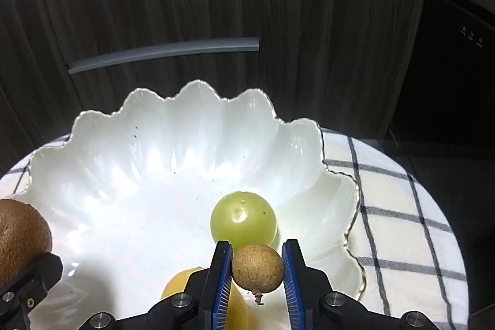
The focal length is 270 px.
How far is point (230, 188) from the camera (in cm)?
24.8
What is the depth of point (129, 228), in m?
0.225
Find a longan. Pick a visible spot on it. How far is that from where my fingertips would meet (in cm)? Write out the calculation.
Where the fingertips would meet: at (258, 252), depth ≈ 12.9 cm
Longan: at (256, 268), depth ≈ 10.5 cm
Ahead = object depth − fingertip depth = 10.5 − 12.9 = -2.4 cm
Right of the fingertips ≈ -0.1 cm
Down from the fingertips ≈ 0.0 cm
Total distance = √(ahead² + right² + down²) = √((-2.4)² + (-0.1)² + 0.0²) = 2.4 cm
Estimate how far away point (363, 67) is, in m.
0.669
